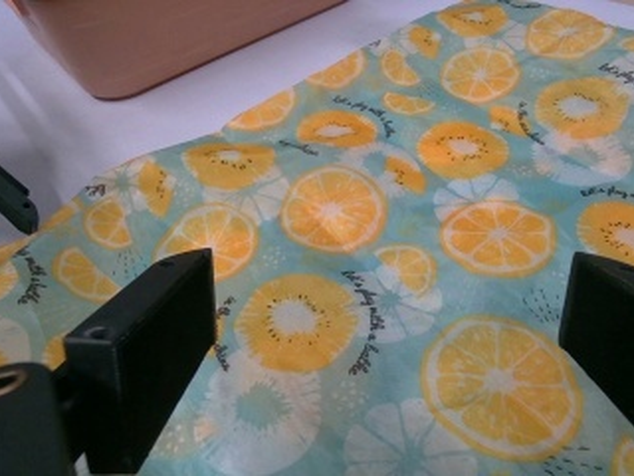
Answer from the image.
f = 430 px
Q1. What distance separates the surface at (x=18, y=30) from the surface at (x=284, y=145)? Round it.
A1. Close to 13 inches.

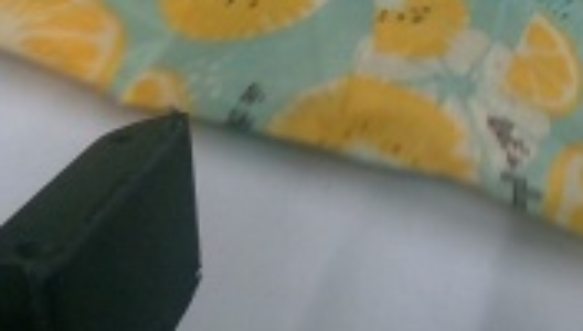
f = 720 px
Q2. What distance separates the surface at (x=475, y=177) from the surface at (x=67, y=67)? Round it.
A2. Close to 4 inches.

